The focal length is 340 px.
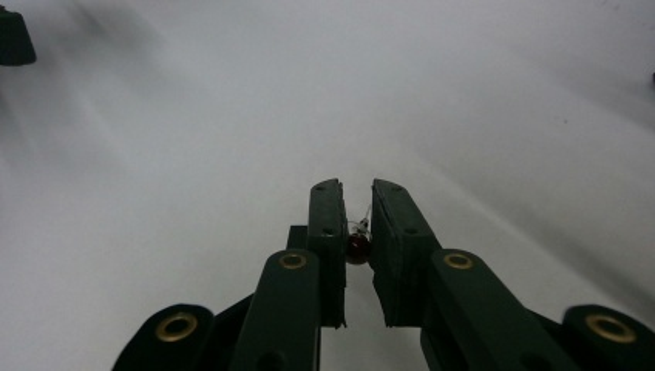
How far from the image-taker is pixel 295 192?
14.5 centimetres

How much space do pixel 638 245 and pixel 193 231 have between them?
16.7cm

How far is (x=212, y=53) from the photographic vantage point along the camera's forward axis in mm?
197

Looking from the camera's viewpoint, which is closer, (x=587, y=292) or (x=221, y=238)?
(x=587, y=292)

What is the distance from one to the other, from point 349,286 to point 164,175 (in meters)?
0.104

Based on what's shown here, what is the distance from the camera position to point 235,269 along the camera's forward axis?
13.4 cm

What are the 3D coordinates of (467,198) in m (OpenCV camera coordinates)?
(0.055, 0.005, 0.132)

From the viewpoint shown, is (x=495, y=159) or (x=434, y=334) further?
(x=495, y=159)

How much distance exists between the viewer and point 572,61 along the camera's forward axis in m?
0.154

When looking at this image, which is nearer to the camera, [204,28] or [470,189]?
[470,189]

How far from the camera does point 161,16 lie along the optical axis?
0.223m

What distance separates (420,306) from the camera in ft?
0.246

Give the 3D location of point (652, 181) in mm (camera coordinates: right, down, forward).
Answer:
(121, -1, 124)

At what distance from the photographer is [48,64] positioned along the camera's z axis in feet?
0.718

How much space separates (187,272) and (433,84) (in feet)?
0.455

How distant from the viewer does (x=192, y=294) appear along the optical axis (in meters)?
0.132

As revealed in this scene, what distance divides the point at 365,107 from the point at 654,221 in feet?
0.384

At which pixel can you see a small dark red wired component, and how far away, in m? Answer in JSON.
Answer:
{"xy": [356, 246], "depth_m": 0.092}
